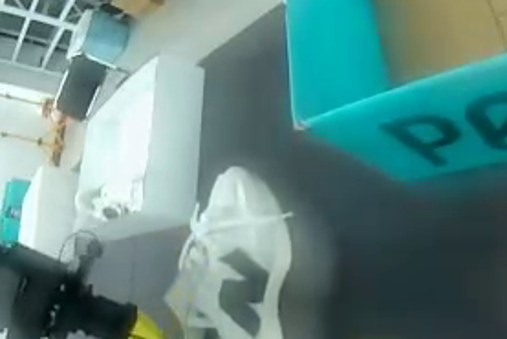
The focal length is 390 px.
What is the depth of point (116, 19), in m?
3.46
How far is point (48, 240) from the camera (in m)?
1.18
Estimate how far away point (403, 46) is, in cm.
34.6
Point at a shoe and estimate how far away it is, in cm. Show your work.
Pixel: (237, 251)
Edges: (176, 280), (280, 288)
Apparent size = sqrt((280 - 176)**2 + (288 - 280)**2) = 104 px
Actual size ~ 12.2 cm
Distance = focal length * actual size / apparent size = 390 * 12.2 / 104 = 45.8 cm
